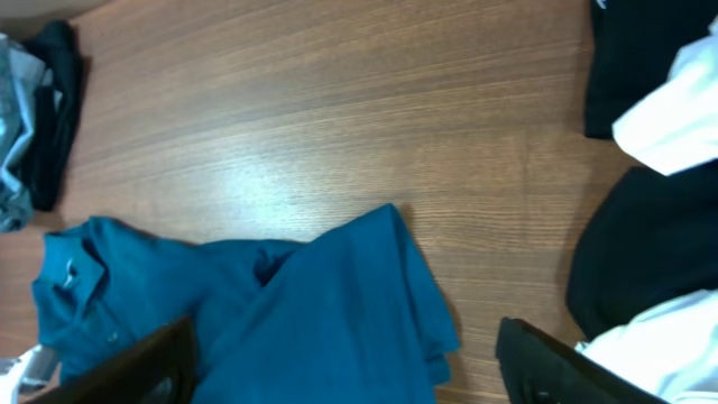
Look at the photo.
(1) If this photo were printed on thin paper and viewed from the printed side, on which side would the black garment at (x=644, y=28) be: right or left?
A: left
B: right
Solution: B
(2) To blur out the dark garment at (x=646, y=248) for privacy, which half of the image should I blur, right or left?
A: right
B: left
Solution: A
